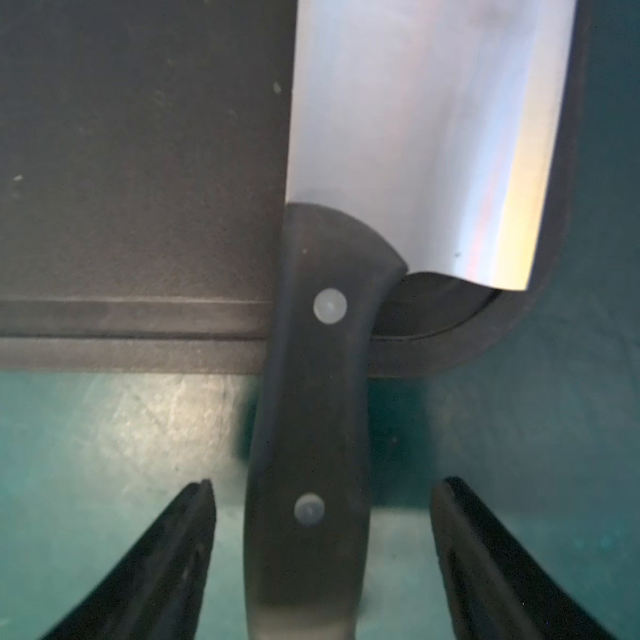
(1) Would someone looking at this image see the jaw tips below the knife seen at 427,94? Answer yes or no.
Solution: yes
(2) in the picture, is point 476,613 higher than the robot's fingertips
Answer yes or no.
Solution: no
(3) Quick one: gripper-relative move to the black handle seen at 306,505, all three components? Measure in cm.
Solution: left: 0.2 / up: 1.0 / back: 0.5
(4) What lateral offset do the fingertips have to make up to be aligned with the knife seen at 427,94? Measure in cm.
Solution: right: 2.6
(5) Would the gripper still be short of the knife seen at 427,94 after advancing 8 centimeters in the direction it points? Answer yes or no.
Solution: no
